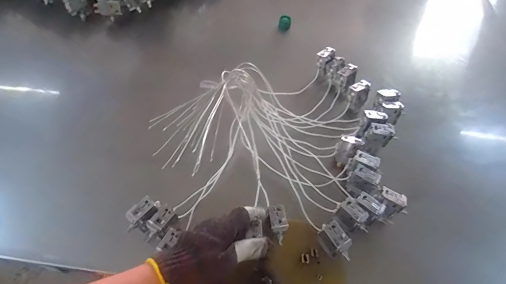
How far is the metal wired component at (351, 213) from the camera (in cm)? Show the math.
Edge pixels: (340, 204), (364, 228)
Physical size ≈ 5.2 cm
Apparent size = sqrt((364 - 340)^2 + (228 - 204)^2) = 34 px
Focal length ≈ 320 px
Distance from the camera = focal length * physical size / apparent size = 320 * 5.2 / 34 = 48.9 cm
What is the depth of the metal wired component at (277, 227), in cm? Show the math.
Edge pixels: (271, 205), (281, 245)
Physical size ≈ 5.7 cm
Apparent size = sqrt((281 - 271)^2 + (245 - 205)^2) = 41 px
Distance from the camera = focal length * physical size / apparent size = 320 * 5.7 / 41 = 44.5 cm
